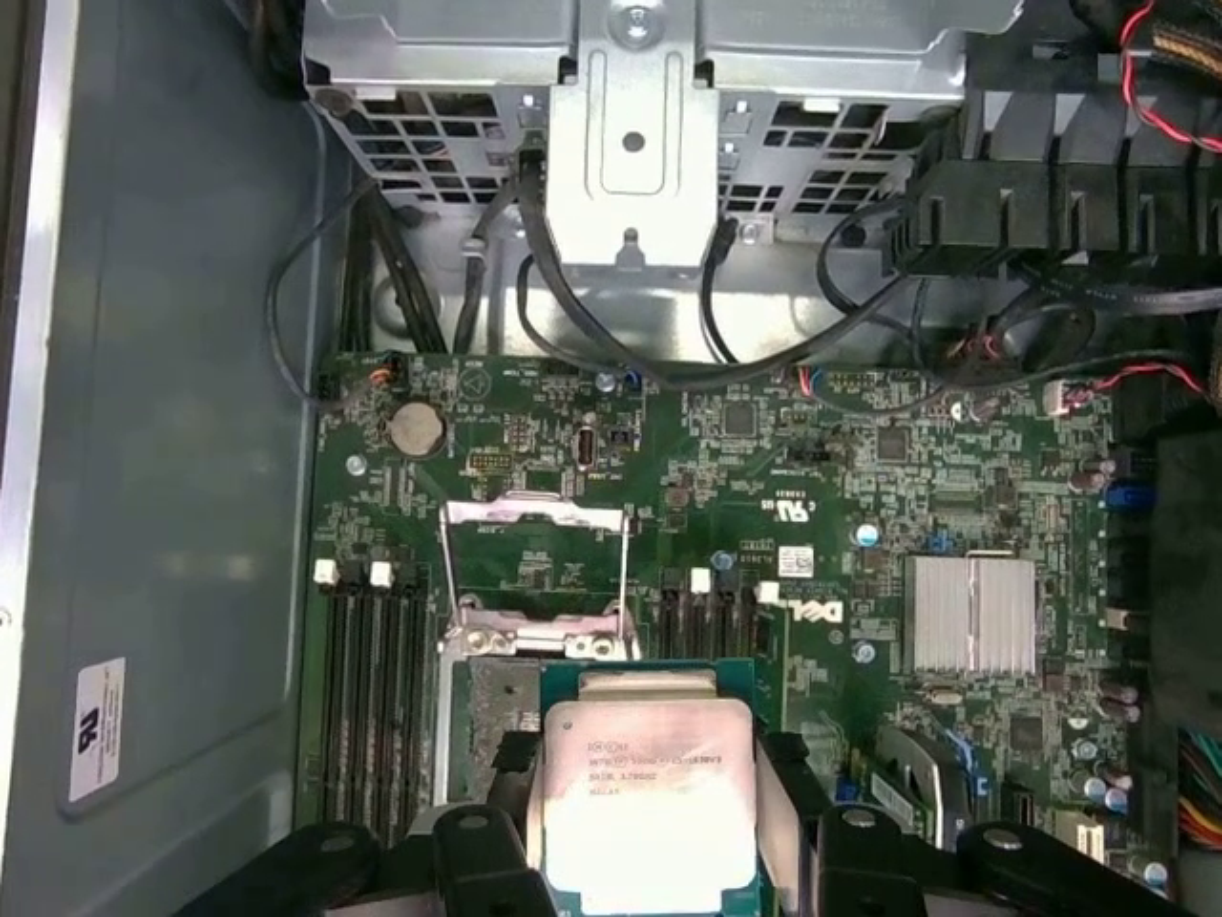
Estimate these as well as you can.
Tell me which of the finned heatsink and the white label sits nearer to the lens. white label
